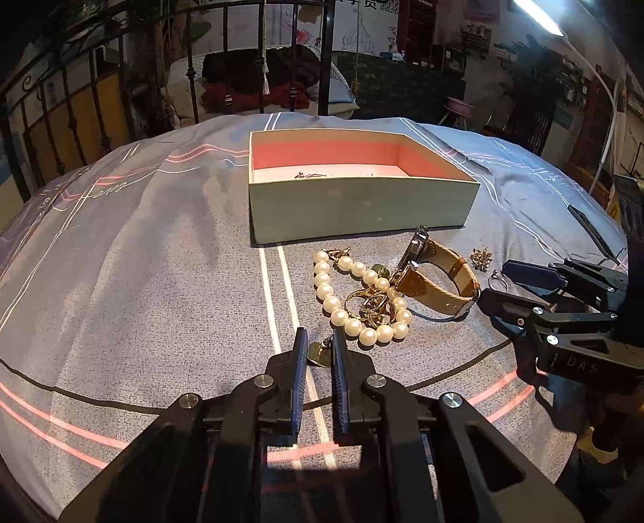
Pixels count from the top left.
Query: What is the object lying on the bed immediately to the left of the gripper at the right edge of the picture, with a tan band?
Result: A wristwatch
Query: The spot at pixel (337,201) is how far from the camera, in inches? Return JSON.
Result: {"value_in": 6.4}
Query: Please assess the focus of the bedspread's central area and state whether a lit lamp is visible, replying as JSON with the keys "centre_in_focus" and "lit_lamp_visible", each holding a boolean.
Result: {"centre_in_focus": true, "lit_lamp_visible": true}
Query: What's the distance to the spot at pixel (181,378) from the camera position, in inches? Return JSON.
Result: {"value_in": 3.9}
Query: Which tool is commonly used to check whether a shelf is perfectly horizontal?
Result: A spirit level
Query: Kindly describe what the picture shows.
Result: Two black robotic grippers are positioned over a bed with a grey patterned cover, on which an open box and several pieces of jewellery have been placed.
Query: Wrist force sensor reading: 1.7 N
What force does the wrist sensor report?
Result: The wrist sensor reports a force of 1.7 N.
